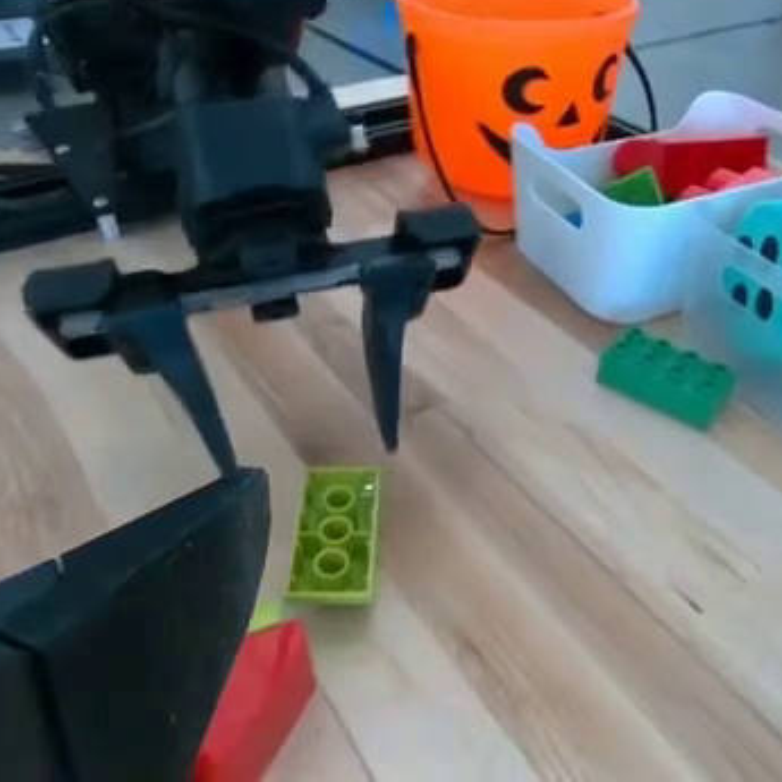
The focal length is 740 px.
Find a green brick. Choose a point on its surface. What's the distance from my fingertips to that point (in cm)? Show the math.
Where the fingertips would meet: at (543, 501), depth ~ 10.9 cm
Green brick: at (660, 375), depth ~ 37.9 cm
Forward = object depth - fingertip depth = 37.9 - 10.9 = 27.0 cm
Right of the fingertips ~ 8.6 cm
Down from the fingertips ~ -1.9 cm
Distance = sqrt(forward**2 + right**2 + down**2) = sqrt(27.0**2 + 8.6**2 + (-1.9)**2) = 28.4 cm
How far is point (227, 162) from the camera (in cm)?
25.2
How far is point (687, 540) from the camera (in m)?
0.32
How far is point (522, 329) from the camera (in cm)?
43.9
